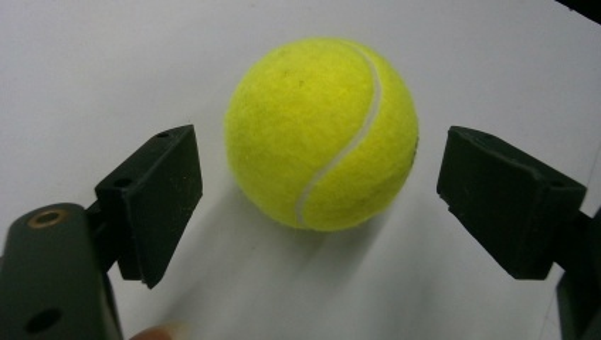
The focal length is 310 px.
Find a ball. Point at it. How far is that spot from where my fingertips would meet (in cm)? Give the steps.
Where the fingertips would meet: pixel (314, 156), depth ≈ 10.8 cm
Ball: pixel (322, 133), depth ≈ 7.9 cm
Ahead = object depth − fingertip depth = 7.9 − 10.8 = -2.9 cm
Right of the fingertips ≈ 0.1 cm
Down from the fingertips ≈ -0.5 cm
Straight-line distance = √(ahead² + right² + down²) = √((-2.9)² + 0.1² + (-0.5)²) = 2.9 cm
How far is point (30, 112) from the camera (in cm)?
13.0
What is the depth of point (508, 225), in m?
0.075
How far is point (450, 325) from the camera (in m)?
0.119
